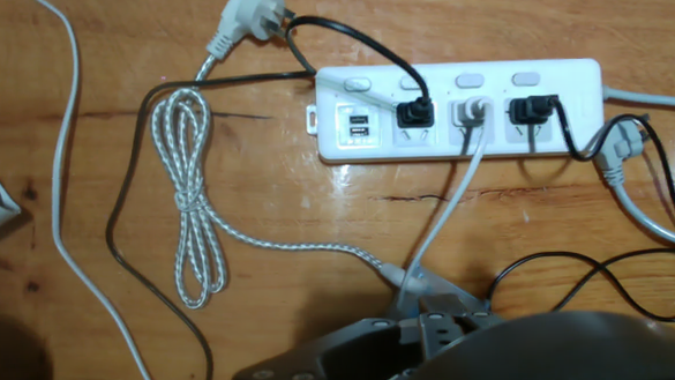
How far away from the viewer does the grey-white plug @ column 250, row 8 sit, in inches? 15.3 in.
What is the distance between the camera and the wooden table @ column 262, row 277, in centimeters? 41.3 cm.
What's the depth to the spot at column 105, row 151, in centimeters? 41.8 cm.
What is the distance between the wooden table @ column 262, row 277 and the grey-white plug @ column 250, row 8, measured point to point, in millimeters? 205 mm.
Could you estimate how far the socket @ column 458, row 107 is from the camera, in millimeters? 382 mm.
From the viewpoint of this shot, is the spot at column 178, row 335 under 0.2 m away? No.
